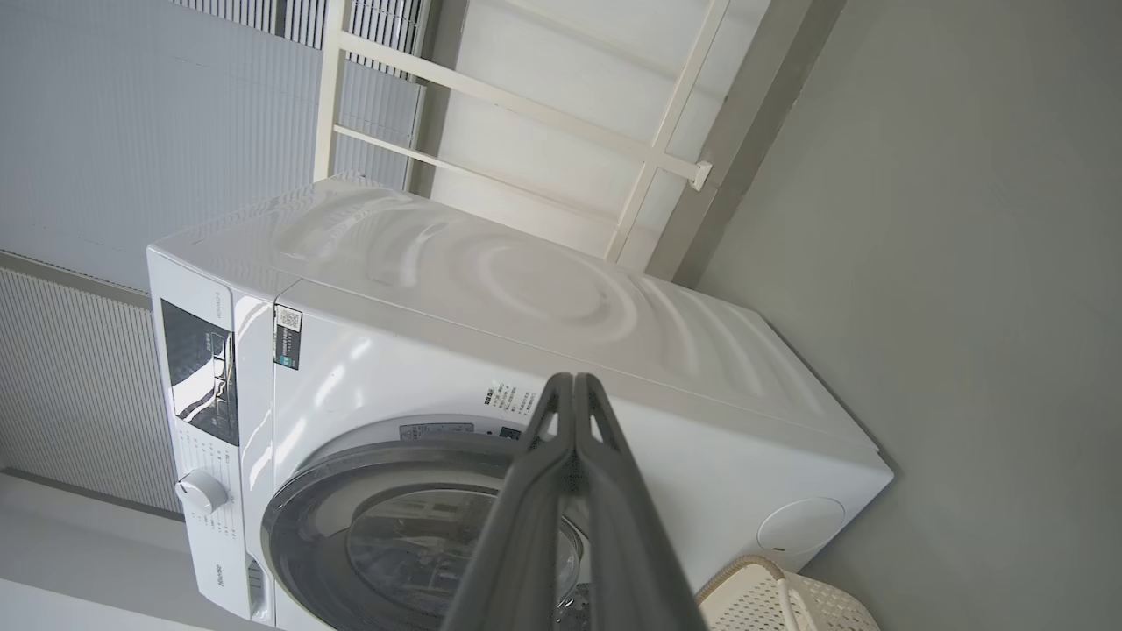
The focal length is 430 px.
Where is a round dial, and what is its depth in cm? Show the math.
Location: (200, 492)
Endpoints: (187, 474), (214, 509)
Apparent size = sqrt((214 - 187)**2 + (509 - 474)**2) = 44 px
True size ~ 5.1 cm
Depth = focal length * true size / apparent size = 430 * 5.1 / 44 = 49.8 cm
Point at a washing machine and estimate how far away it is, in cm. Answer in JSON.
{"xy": [372, 321], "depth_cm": 39.7}
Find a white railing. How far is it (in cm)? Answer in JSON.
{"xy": [340, 42], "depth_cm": 97.7}
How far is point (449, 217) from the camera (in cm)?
69.1
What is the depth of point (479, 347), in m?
0.423
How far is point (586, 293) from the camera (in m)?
0.621
